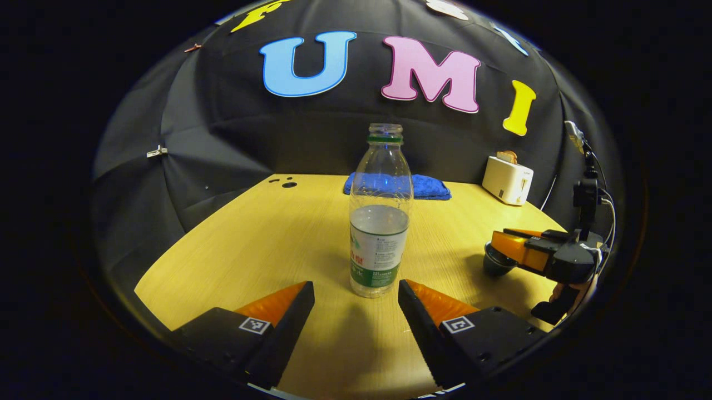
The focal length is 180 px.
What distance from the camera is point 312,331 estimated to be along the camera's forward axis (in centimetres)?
14.8

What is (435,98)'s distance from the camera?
0.432 meters

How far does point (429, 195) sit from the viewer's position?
0.485m

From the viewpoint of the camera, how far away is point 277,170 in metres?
0.637

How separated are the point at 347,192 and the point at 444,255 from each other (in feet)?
1.072

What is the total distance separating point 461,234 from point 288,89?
0.656 meters

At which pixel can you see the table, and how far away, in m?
(251, 244), 0.284 m

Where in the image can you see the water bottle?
(381,223)

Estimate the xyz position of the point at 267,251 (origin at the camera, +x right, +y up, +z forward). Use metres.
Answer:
(-0.151, -0.096, 0.270)

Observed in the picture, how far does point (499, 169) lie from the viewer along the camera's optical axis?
50.4 centimetres

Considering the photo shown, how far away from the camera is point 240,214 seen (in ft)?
1.243

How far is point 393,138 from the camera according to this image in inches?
5.06

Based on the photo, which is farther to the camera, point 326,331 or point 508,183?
point 508,183

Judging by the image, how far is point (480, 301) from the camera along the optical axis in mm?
171

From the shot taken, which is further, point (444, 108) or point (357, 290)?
point (444, 108)

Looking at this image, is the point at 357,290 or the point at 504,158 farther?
the point at 504,158

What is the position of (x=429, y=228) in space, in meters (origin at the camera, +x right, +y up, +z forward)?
(0.156, -0.062, 0.353)

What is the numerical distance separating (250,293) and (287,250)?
4.41 inches

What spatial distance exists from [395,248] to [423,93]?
1.782 feet
